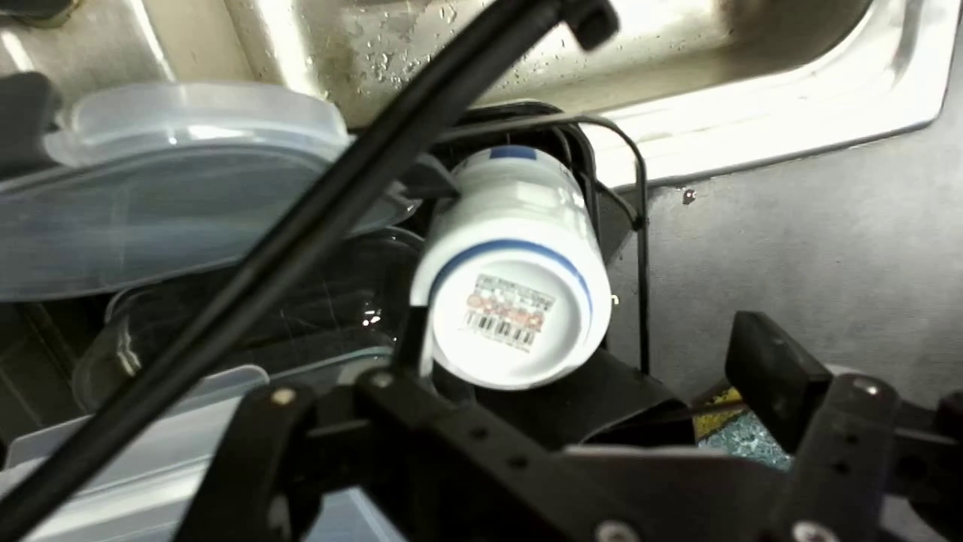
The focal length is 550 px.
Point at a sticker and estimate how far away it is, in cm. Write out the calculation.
Pixel: (506, 309)
Edges: (466, 298), (542, 325)
Apparent span = √((542 - 466)² + (325 - 298)²) = 81 px
Physical span ≈ 2.8 cm
Depth = focal length · physical span / apparent span = 550 · 2.8 / 81 = 19.0 cm
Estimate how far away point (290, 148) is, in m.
0.14
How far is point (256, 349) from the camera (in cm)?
24.9
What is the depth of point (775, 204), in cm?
31.8
